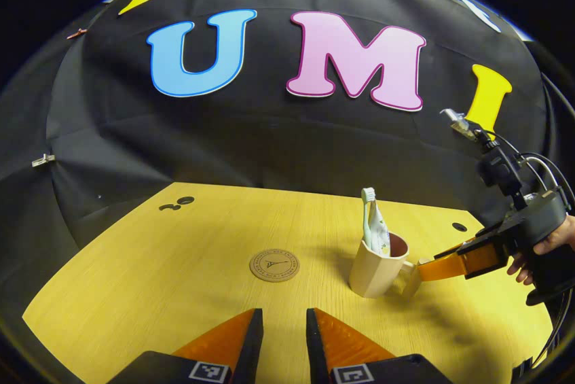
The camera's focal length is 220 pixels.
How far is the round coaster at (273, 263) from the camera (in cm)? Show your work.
Physical size ≈ 8.7 cm
Edges: (250, 265), (299, 265)
Size in the image = 299 - 250 = 49 px
Depth = focal length × physical size / size in the image = 220 × 8.7 / 49 = 39.1 cm
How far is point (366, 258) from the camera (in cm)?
28.4
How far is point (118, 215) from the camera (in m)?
0.632
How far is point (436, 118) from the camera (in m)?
0.423
